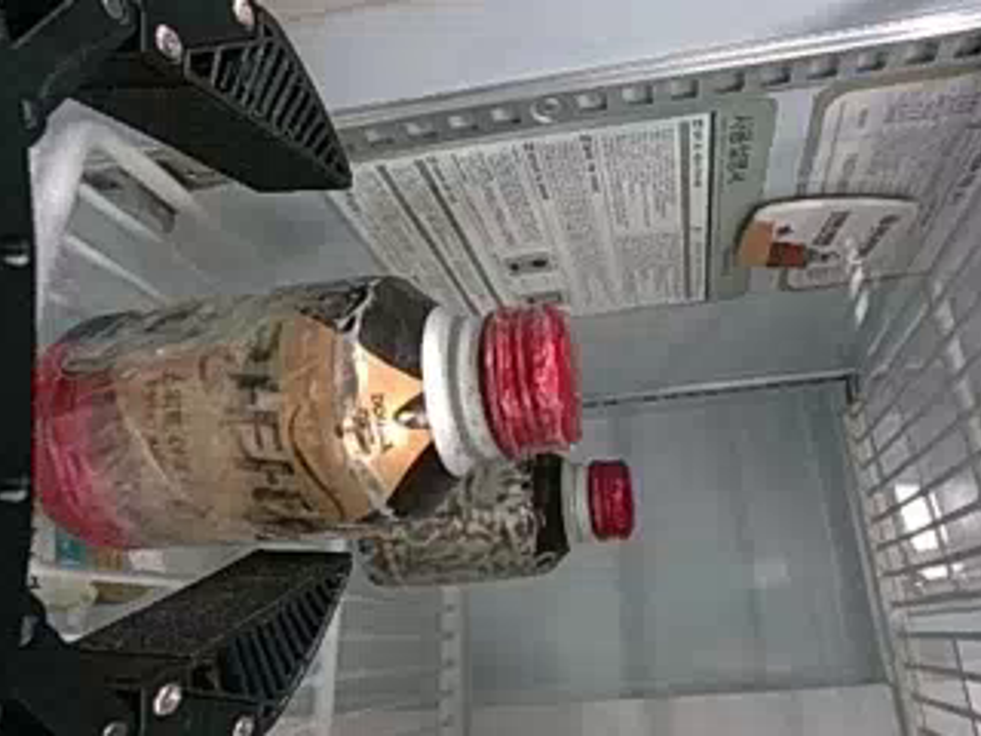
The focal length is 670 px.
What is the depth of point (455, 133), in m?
0.219
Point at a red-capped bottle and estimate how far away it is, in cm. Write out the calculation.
Position in the image: (541, 507)
Endpoints: (361, 548), (632, 498)
Apparent span = √((632 − 361)² + (548 − 498)²) = 276 px
Actual span ≈ 12.6 cm
Distance from the camera = focal length × actual span / apparent span = 670 × 12.6 / 276 = 30.6 cm
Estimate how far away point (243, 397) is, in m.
0.146
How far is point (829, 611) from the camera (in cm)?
42.5
